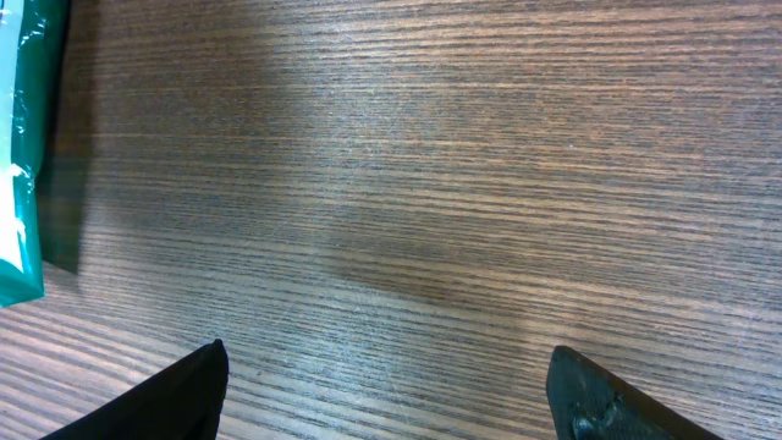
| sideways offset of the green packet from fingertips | Left by 4.6 inches. |
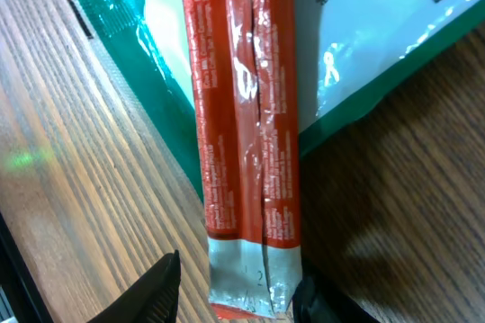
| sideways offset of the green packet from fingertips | Right by 1.1 inches. |
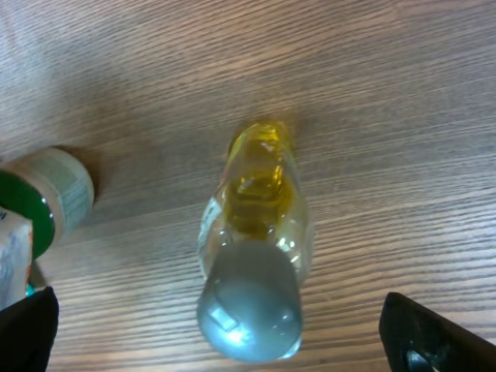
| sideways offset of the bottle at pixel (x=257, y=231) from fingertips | Right by 0.5 inches. |
